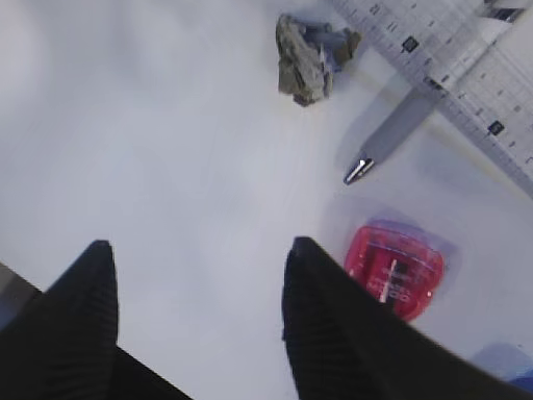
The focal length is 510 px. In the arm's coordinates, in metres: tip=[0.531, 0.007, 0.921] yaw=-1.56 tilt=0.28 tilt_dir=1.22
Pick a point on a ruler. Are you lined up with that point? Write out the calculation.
Ruler: at (430, 38)
Going straight down, the gripper lands at: (261, 116)
Offset right in the picture ≈ 0.067 m
Offset up in the picture ≈ 0.037 m
Picture right, in the arm's axes = (cos(yaw), sin(yaw)) = (cos(-1.56), sin(-1.56)) = (0.011, -1.000)
Picture up, in the arm's axes = (-sin(yaw), cos(yaw)) = (1.000, 0.011)
Move = offset right · picture right + offset up · picture up = 0.067 · (0.011, -1.000) + 0.037 · (1.000, 0.011) = (0.038, -0.067) m
New position = tip + move = (0.531, 0.007) + (0.038, -0.067) = (0.569, -0.060) m
Distance to move = √(0.038² + (-0.067)²) = 0.077 m
Lined up (within 0.02 m)? 0.077 ≥ 0.02, so no
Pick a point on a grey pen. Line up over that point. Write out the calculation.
Grey pen: at (415, 107)
Going straight down, the gripper lands at: (261, 116)
Offset right in the picture ≈ 0.065 m
Offset up in the picture ≈ 0.008 m
Picture right, in the arm's axes = (cos(yaw), sin(yaw)) = (cos(-1.56), sin(-1.56)) = (0.011, -1.000)
Picture up, in the arm's axes = (-sin(yaw), cos(yaw)) = (1.000, 0.011)
Move = offset right · picture right + offset up · picture up = 0.065 · (0.011, -1.000) + 0.008 · (1.000, 0.011) = (0.009, -0.065) m
New position = tip + move = (0.531, 0.007) + (0.009, -0.065) = (0.540, -0.058) m
Distance to move = √(0.009² + (-0.065)²) = 0.066 m
Already lined up (within 0.02 m)? 0.066 ≥ 0.02, so no
